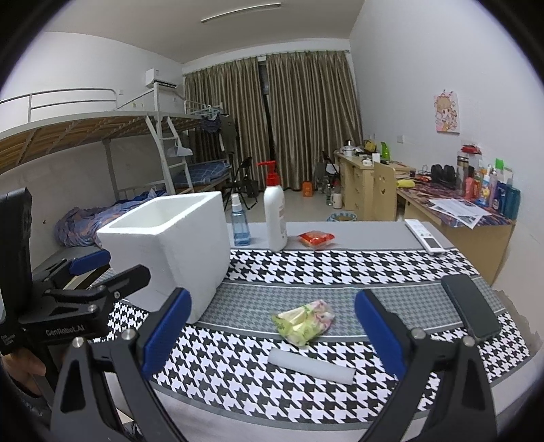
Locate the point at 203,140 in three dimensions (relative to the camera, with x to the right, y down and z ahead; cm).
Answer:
(-140.7, -184.1, 379.5)

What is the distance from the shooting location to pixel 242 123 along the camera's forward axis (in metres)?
3.551

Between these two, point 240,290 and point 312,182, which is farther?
point 312,182

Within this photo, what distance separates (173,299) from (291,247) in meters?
0.410

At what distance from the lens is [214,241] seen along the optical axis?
1.158 feet

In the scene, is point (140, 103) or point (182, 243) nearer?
point (182, 243)

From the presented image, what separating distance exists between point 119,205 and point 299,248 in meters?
1.964

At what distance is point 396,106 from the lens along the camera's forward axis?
5.514 ft

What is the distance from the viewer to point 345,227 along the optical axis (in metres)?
0.559

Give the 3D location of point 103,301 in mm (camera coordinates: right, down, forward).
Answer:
(-109, 45, 95)

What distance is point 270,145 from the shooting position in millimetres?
3790

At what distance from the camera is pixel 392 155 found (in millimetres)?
2084

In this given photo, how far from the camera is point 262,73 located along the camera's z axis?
316.4 cm

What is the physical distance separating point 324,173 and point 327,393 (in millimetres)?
3399

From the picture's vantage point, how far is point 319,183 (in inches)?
139.54

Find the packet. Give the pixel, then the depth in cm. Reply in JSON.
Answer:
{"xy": [303, 320], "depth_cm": 24.8}

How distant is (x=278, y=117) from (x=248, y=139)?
72.6 centimetres
